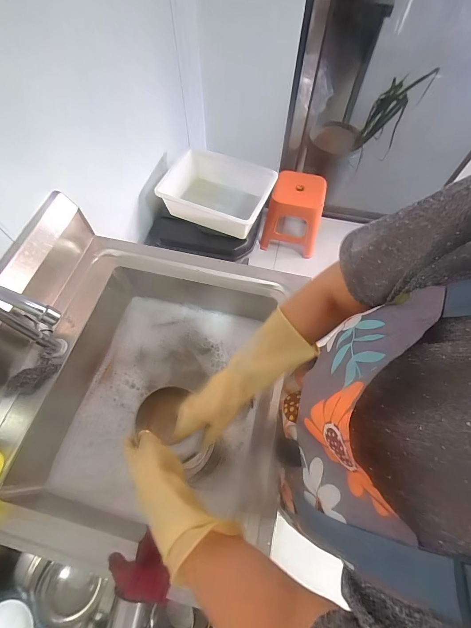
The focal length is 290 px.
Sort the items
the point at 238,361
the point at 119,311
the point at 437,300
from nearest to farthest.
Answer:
the point at 437,300, the point at 238,361, the point at 119,311

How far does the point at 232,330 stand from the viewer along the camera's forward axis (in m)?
0.771

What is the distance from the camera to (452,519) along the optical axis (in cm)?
15.7

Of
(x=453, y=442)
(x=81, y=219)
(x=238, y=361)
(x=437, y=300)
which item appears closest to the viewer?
(x=453, y=442)

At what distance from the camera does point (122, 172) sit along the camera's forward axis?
1085 mm

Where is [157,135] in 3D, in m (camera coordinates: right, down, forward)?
(-0.300, -0.690, 1.104)

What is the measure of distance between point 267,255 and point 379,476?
1.543 m

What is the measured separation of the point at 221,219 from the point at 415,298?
0.827 metres

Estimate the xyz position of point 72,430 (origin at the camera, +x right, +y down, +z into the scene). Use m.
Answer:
(-0.381, 0.273, 0.668)

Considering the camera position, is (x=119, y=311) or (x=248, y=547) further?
(x=119, y=311)

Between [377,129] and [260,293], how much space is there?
1.416 metres

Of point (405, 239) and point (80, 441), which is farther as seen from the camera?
point (80, 441)

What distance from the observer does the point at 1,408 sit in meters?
0.535

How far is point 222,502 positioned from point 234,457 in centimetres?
8.9

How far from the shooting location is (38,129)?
38.84 inches

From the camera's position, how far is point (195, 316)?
0.810m

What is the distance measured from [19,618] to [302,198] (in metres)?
1.658

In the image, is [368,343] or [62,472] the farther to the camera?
[62,472]

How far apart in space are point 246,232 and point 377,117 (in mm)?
1073

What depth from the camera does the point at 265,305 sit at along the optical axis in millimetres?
694

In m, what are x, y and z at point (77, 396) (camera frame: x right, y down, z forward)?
(-0.419, 0.219, 0.762)

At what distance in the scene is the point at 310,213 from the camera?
148.2cm

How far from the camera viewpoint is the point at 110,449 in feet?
2.141
